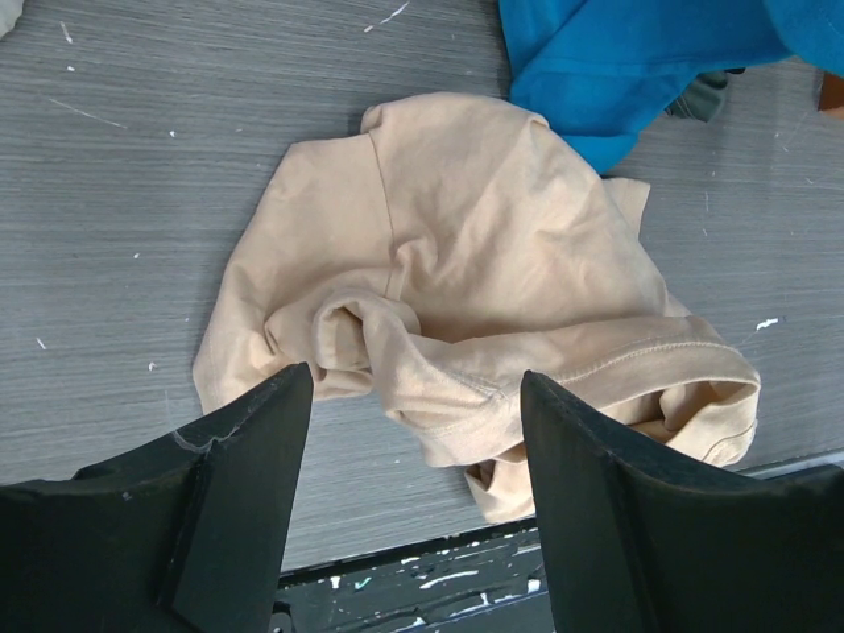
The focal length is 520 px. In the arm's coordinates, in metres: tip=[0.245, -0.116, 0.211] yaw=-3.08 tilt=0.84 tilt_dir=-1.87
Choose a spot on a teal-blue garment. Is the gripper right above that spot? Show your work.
Teal-blue garment: at (599, 66)
Going straight down, the gripper lands at: (334, 330)
Gap right in the image ~ 0.181 m
Gap up in the image ~ 0.161 m
Image right, in the arm's axes = (cos(yaw), sin(yaw)) = (cos(-3.08), sin(-3.08)) = (-0.998, -0.062)
Image up, in the arm's axes = (-sin(yaw), cos(yaw)) = (0.062, -0.998)
Move = gap right * image right + gap up * image up = 0.181 * (-0.998, -0.062) + 0.161 * (0.062, -0.998) = (-0.171, -0.172) m
Target = tip + move = (0.245, -0.116) + (-0.171, -0.172) = (0.074, -0.288) m
Length of the move = sqrt((-0.171)**2 + (-0.172)**2) = 0.243 m
Lined up (within 0.02 m)? 0.243 >= 0.02, so no
